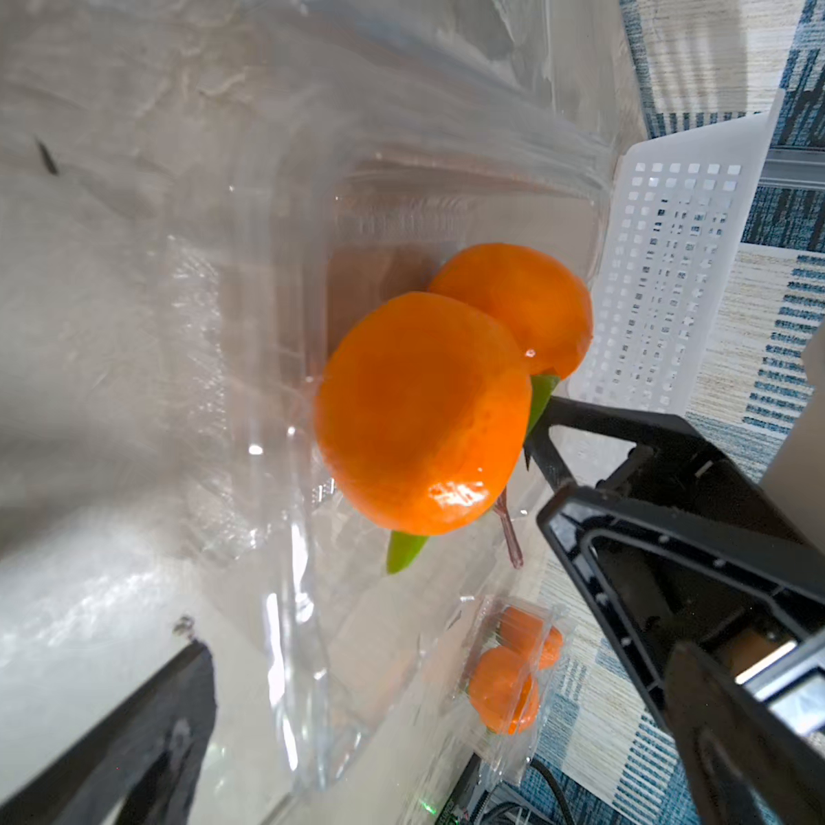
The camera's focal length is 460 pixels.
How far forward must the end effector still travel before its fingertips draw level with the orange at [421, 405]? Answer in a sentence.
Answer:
Looking down the gripper's axis, the fingertips are behind the orange at [421, 405] by 1.5in.
